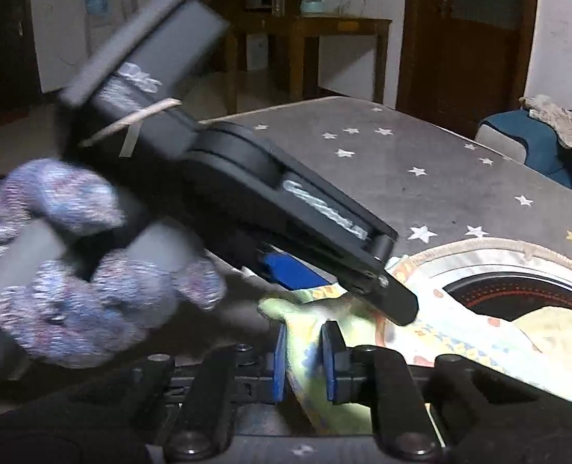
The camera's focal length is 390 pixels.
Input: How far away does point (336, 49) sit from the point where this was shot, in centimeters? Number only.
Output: 260.7
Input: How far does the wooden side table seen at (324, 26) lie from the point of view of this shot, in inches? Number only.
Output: 76.6
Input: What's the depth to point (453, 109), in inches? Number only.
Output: 84.1
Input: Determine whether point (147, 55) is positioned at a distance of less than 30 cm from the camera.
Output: Yes.
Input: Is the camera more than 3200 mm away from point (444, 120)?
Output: No.
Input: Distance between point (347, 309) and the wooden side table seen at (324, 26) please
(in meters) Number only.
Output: 2.148
